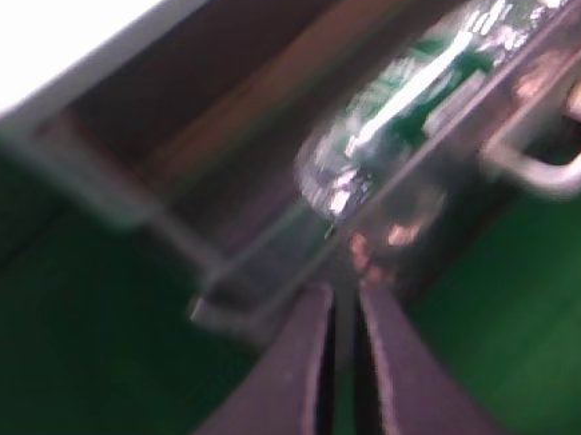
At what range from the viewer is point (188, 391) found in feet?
1.70

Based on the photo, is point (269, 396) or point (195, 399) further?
point (195, 399)

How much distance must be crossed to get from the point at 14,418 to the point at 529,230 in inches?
16.86

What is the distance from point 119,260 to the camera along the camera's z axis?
60.3cm

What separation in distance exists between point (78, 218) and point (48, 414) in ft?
0.59

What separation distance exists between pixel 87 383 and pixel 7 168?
0.19m

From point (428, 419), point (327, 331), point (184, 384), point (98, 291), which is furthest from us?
point (98, 291)

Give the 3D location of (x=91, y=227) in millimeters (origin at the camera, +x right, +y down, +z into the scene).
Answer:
(-185, 8, 632)

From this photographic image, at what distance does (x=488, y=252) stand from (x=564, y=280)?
0.06m

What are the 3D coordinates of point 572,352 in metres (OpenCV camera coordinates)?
(0.191, 0.091, 0.445)

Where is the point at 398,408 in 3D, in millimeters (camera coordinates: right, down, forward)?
(13, 23, 79)

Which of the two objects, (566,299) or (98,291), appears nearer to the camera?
(566,299)

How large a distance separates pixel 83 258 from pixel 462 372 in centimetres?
34.9

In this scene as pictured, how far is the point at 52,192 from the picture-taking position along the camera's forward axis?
607 mm

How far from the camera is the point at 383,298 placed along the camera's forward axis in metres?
0.11

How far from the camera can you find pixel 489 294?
0.48 meters

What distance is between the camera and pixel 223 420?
0.08 m

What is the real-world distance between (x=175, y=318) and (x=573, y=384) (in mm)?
306

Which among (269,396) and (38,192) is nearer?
(269,396)

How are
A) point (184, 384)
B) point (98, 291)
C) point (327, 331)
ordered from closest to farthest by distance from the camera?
point (327, 331)
point (184, 384)
point (98, 291)

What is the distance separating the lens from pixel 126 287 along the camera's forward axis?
23.03 inches

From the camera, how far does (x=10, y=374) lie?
0.57 meters

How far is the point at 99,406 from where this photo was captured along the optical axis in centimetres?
53.5
